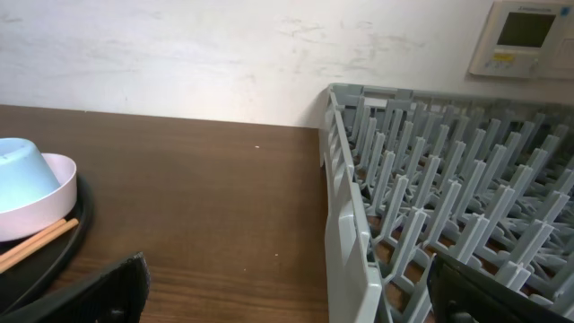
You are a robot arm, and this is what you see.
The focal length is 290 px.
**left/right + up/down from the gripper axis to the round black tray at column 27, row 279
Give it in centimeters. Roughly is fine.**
Move the gripper 24 centimeters to the left and 14 centimeters down.

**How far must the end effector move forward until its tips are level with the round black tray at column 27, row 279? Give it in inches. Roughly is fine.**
5 inches in the pointing direction.

